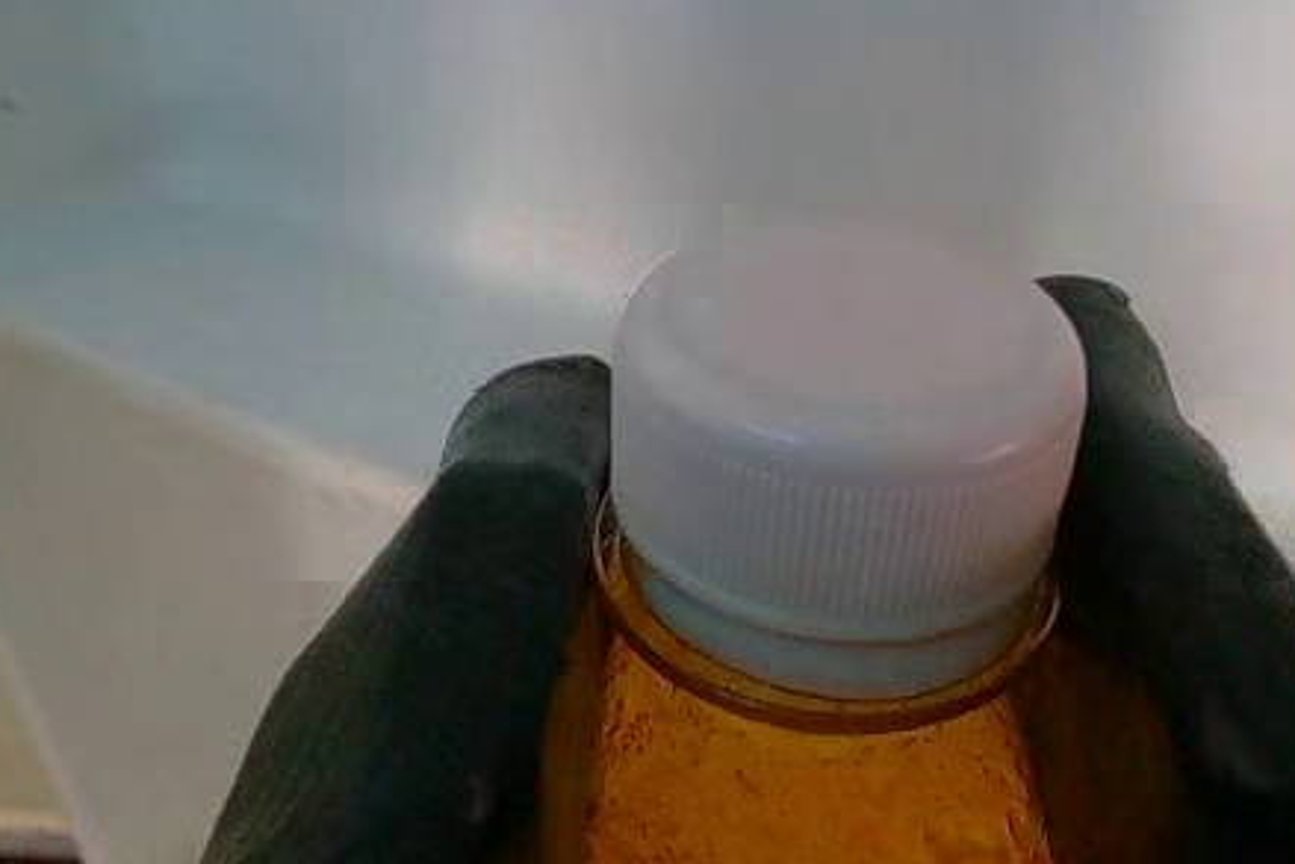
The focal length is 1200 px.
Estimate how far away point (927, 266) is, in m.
0.080
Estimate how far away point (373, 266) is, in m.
0.236
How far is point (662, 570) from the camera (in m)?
0.070
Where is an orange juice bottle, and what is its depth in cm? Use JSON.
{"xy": [851, 405], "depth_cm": 6.4}
